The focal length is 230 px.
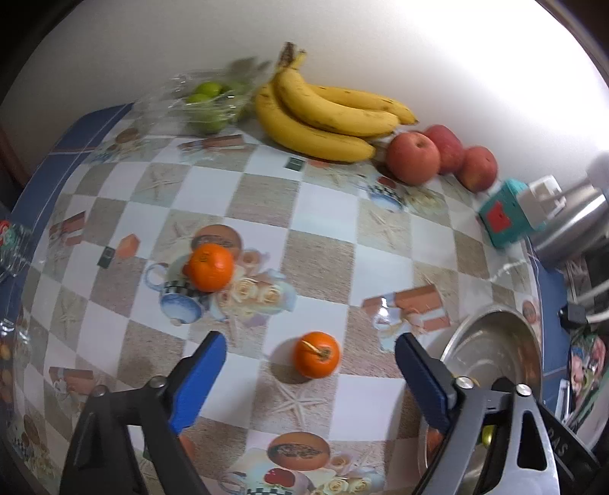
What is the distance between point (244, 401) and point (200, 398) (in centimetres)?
10.4

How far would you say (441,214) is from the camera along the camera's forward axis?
0.267 meters

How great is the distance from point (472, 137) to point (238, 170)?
0.402m

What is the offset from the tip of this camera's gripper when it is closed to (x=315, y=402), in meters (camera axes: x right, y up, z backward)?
(0.006, -0.076, -0.040)

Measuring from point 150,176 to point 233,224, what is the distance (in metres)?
0.141

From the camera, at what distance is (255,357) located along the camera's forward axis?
0.178 m

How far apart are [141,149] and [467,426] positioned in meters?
0.413

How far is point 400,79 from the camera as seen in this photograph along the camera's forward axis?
0.828ft

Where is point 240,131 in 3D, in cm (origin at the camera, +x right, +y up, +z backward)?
(-9.5, 19.0, -27.6)

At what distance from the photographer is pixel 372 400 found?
6.93 inches

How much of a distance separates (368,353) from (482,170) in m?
0.323

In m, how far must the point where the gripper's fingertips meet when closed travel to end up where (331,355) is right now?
0.045

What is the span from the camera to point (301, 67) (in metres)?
0.262

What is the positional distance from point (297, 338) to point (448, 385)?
13.7 centimetres

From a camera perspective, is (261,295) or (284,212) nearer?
(261,295)

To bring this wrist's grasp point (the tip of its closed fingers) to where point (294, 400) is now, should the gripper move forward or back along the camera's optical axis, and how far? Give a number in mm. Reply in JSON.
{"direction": "forward", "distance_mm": 38}

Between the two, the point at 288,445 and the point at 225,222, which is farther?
the point at 225,222

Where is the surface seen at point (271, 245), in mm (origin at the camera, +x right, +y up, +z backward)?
(-34, 21, -215)

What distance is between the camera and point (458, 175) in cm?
30.8

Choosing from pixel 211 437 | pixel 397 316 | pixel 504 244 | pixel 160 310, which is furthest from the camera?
pixel 504 244

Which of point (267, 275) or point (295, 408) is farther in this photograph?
point (267, 275)

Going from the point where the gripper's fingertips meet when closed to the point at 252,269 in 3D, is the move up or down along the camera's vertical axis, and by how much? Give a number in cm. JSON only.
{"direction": "up", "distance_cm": 3.4}

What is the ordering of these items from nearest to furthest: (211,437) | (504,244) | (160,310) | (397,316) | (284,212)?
(211,437)
(160,310)
(397,316)
(284,212)
(504,244)

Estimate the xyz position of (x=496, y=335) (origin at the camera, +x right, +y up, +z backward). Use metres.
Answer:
(0.232, -0.083, -0.210)

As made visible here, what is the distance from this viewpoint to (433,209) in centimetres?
26.7

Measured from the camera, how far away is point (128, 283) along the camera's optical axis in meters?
0.180

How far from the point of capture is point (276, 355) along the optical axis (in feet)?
0.594
